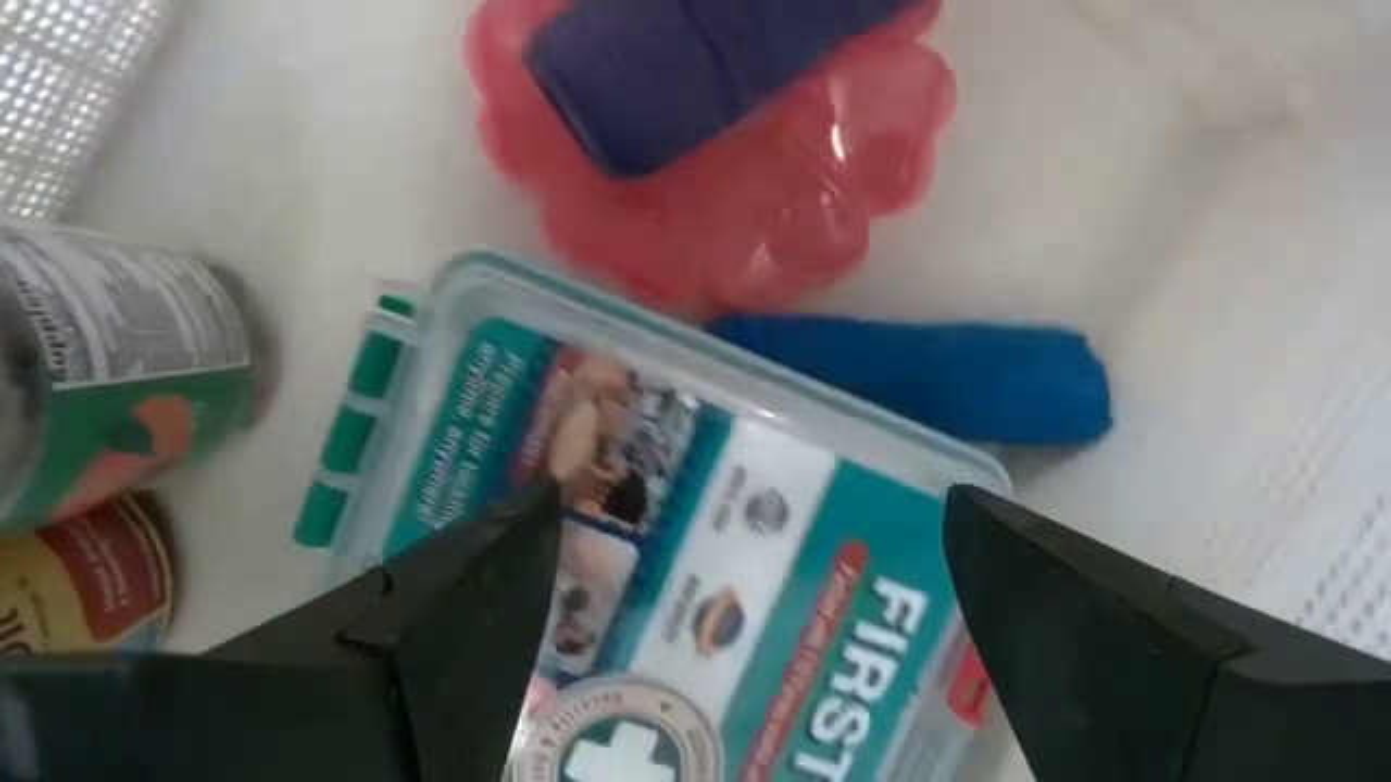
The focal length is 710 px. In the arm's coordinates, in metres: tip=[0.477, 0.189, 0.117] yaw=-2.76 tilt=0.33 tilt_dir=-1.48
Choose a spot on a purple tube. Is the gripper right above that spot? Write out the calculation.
Purple tube: at (674, 66)
Going straight down, the gripper lands at: (751, 504)
Offset right in the image ≈ -0.012 m
Offset up in the image ≈ 0.088 m
Image right, in the arm's axes = (cos(yaw), sin(yaw)) = (cos(-2.76), sin(-2.76)) = (-0.928, -0.372)
Image up, in the arm's axes = (-sin(yaw), cos(yaw)) = (0.372, -0.928)
Move = offset right × image right + offset up × image up = -0.012 × (-0.928, -0.372) + 0.088 × (0.372, -0.928) = (0.044, -0.077) m
Target = tip + move = (0.477, 0.189) + (0.044, -0.077) = (0.521, 0.112) m
Length of the move = √(0.044² + (-0.077)²) = 0.089 m
Lined up (within 0.02 m)? 0.089 ≥ 0.02, so no
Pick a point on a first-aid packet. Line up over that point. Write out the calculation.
First-aid packet: at (674, 576)
Going straight down, the gripper lands at: (751, 504)
Offset right in the image ≈ -0.014 m
Offset up in the image ≈ -0.013 m
Image right, in the arm's axes = (cos(yaw), sin(yaw)) = (cos(-2.76), sin(-2.76)) = (-0.928, -0.372)
Image up, in the arm's axes = (-sin(yaw), cos(yaw)) = (0.372, -0.928)
Move = offset right × image right + offset up × image up = -0.014 × (-0.928, -0.372) + (-0.013) × (0.372, -0.928) = (0.008, 0.017) m
Target = tip + move = (0.477, 0.189) + (0.008, 0.017) = (0.485, 0.206) m
Length of the move = √(0.008² + 0.017²) = 0.019 m
Lined up to begin with (within 0.02 m)? 0.019 < 0.02, so yes
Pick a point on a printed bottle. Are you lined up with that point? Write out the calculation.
Printed bottle: at (111, 370)
Going straight down, the gripper lands at: (751, 504)
Offset right in the image ≈ -0.128 m
Offset up in the image ≈ 0.023 m
Image right, in the arm's axes = (cos(yaw), sin(yaw)) = (cos(-2.76), sin(-2.76)) = (-0.928, -0.372)
Image up, in the arm's axes = (-sin(yaw), cos(yaw)) = (0.372, -0.928)
Move = offset right × image right + offset up × image up = -0.128 × (-0.928, -0.372) + 0.023 × (0.372, -0.928) = (0.127, 0.026) m
Target = tip + move = (0.477, 0.189) + (0.127, 0.026) = (0.604, 0.215) m
Length of the move = √(0.127² + 0.026²) = 0.130 m
Lined up (within 0.02 m)? 0.130 ≥ 0.02, so no
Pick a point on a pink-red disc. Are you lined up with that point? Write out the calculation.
Pink-red disc: at (727, 164)
Going straight down, the gripper lands at: (751, 504)
Offset right in the image ≈ 0.003 m
Offset up in the image ≈ 0.074 m
Image right, in the arm's axes = (cos(yaw), sin(yaw)) = (cos(-2.76), sin(-2.76)) = (-0.928, -0.372)
Image up, in the arm's axes = (-sin(yaw), cos(yaw)) = (0.372, -0.928)
Move = offset right × image right + offset up × image up = 0.003 × (-0.928, -0.372) + 0.074 × (0.372, -0.928) = (0.025, -0.070) m
Target = tip + move = (0.477, 0.189) + (0.025, -0.070) = (0.502, 0.119) m
Length of the move = √(0.025² + (-0.070)²) = 0.074 m
Lined up (within 0.02 m)? 0.074 ≥ 0.02, so no
